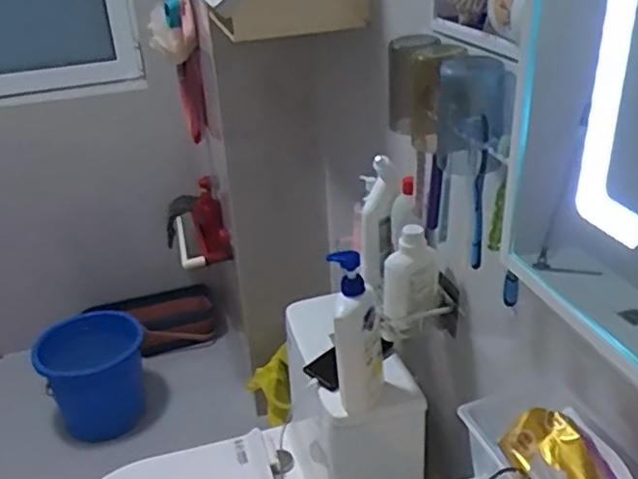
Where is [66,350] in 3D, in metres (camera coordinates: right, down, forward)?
(-0.784, 0.343, 1.982)

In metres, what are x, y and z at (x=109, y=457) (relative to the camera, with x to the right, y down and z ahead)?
(-0.650, 0.675, 1.987)

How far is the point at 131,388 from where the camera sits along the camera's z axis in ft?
6.83

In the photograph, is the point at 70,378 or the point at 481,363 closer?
the point at 481,363

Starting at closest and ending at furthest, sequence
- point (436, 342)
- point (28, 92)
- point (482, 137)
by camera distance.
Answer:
point (482, 137)
point (436, 342)
point (28, 92)

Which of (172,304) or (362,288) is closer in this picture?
(362,288)

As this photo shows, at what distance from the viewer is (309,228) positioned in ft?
7.09

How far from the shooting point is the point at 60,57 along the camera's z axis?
91.44 inches

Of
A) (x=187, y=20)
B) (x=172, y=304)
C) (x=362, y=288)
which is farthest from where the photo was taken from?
(x=172, y=304)

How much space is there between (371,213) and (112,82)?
1.32 m

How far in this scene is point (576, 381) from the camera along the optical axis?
80.7 cm

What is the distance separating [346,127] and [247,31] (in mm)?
824

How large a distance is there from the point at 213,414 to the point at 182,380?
0.17 metres

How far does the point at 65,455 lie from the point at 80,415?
0.12 m

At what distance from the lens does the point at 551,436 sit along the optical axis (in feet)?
2.27

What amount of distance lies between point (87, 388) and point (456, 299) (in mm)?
1398

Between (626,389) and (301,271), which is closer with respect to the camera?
(626,389)

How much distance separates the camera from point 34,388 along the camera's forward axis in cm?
203.4

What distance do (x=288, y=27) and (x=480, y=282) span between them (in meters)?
0.56

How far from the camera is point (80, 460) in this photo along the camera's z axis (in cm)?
196.2

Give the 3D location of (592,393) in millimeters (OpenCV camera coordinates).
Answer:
(332, 187, 794)

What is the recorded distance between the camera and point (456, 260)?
1086 millimetres

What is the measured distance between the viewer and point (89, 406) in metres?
2.03
